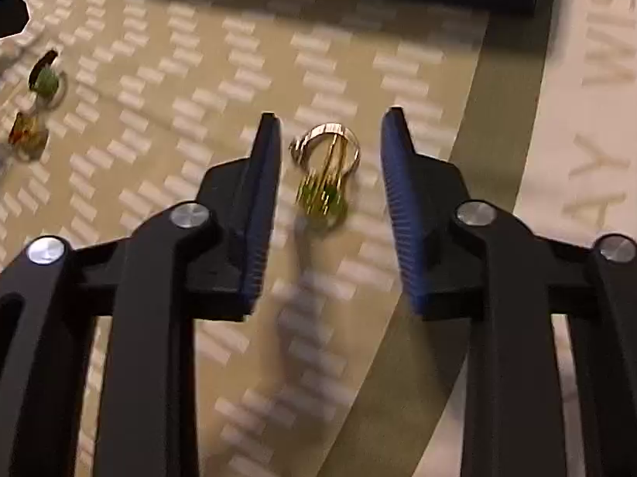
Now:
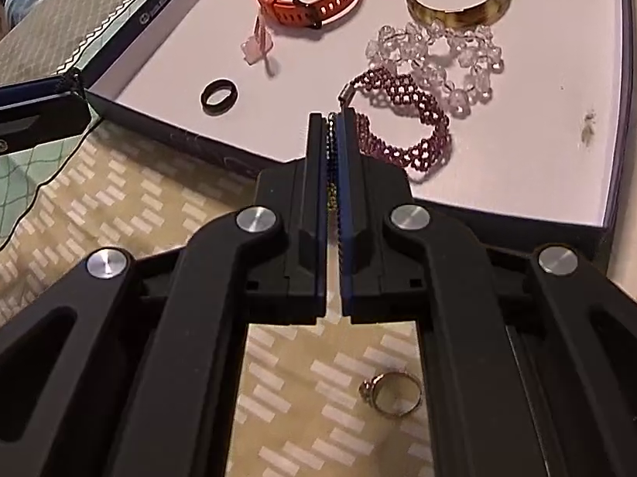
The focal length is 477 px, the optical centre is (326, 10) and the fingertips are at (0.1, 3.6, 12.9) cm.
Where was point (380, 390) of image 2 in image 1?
[313, 152]
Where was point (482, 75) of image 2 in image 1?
out of view
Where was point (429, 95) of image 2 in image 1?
out of view
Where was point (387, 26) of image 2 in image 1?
out of view
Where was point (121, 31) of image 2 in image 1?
out of view
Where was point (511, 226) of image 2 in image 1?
out of view
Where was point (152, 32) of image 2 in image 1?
out of view
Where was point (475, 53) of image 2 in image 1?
out of view
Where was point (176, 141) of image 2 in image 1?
out of view
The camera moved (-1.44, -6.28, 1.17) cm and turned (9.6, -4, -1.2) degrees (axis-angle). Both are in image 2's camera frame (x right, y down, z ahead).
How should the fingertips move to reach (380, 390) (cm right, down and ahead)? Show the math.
Match in image 1: (313, 152)
Lens distortion: too large to triangulate
Depth by eye: about 12.5 cm
Right of the camera: about 1.9 cm
Down from the camera: about 13.1 cm
Offset = (right, down, depth) - fingertips = (1.9, 13.1, 12.5) - (0.1, 3.6, 12.9) = (1.8, 9.5, -0.4) cm
Is that point where the fingertips would close? no
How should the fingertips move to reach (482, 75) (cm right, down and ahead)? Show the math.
Match in image 1: out of view, so can't triangulate
Depth by eye: about 21.7 cm
Right of the camera: about 7.4 cm
Down from the camera: about 3.1 cm
Offset = (right, down, depth) - fingertips = (7.4, 3.1, 21.7) - (0.1, 3.6, 12.9) = (7.3, -0.5, 8.8) cm
Is that point where the fingertips would close? no
